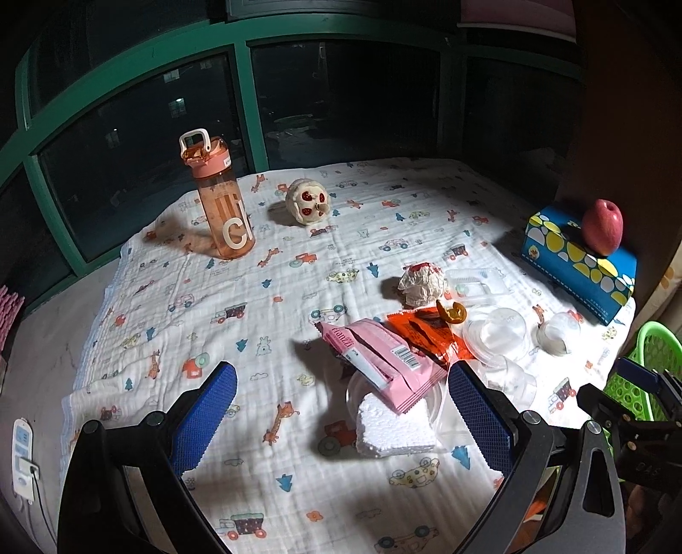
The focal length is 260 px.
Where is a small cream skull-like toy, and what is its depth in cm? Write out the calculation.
Pixel: (306, 197)
Endpoints: (291, 213), (323, 187)
Apparent span = √((323 - 291)² + (213 - 187)²) = 41 px
Physical span ≈ 7.7 cm
Depth = focal length × physical span / apparent span = 260 × 7.7 / 41 = 48.8 cm
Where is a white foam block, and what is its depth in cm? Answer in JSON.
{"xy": [384, 431], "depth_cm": 18.0}
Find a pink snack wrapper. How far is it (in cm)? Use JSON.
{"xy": [399, 372], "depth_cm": 22.5}
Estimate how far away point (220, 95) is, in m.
0.427
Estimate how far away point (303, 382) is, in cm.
27.2
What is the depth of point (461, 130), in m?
0.690
